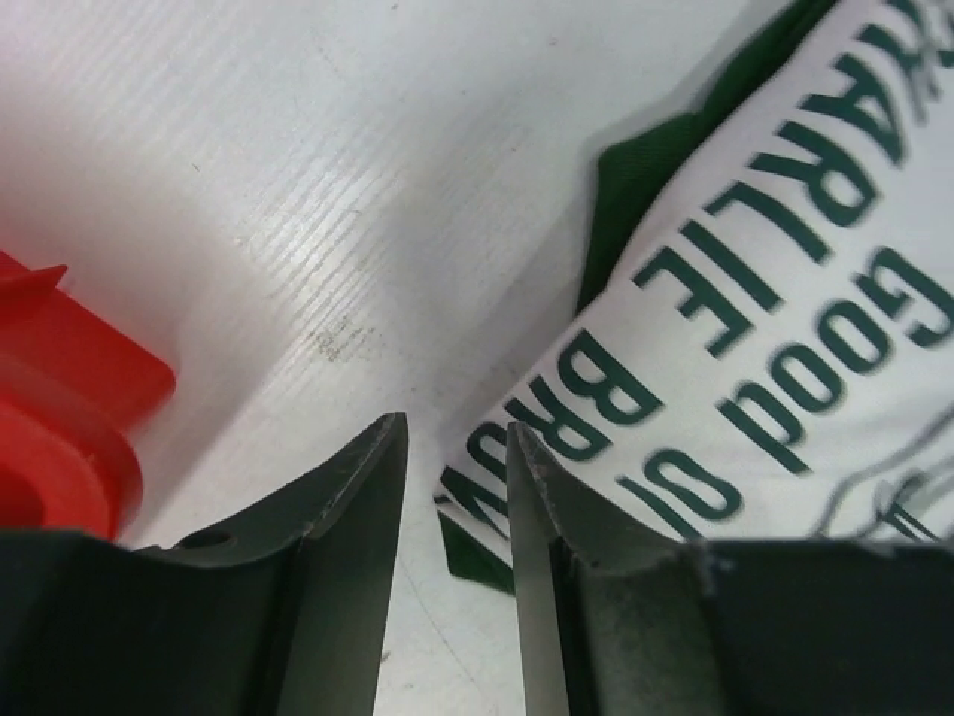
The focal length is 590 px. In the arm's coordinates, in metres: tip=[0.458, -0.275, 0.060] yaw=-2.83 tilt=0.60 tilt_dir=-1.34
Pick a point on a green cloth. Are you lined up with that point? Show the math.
Green cloth: pixel (637, 164)
Where the gripper would land, going straight down: (453, 379)
Error right in the picture ≈ 0.053 m
Error up in the picture ≈ 0.067 m
Picture right, in the arm's axes = (cos(yaw), sin(yaw)) = (cos(-2.83), sin(-2.83)) = (-0.952, -0.307)
Picture up, in the arm's axes = (-sin(yaw), cos(yaw)) = (0.307, -0.952)
Move = error right × picture right + error up × picture up = 0.053 × (-0.952, -0.307) + 0.067 × (0.307, -0.952) = (-0.030, -0.080) m
Goal = tip + move = (0.458, -0.275) + (-0.030, -0.080) = (0.428, -0.355) m
Distance to move = √((-0.030)² + (-0.080)²) = 0.085 m
Lined up (within 0.02 m)? 0.085 ≥ 0.02, so no
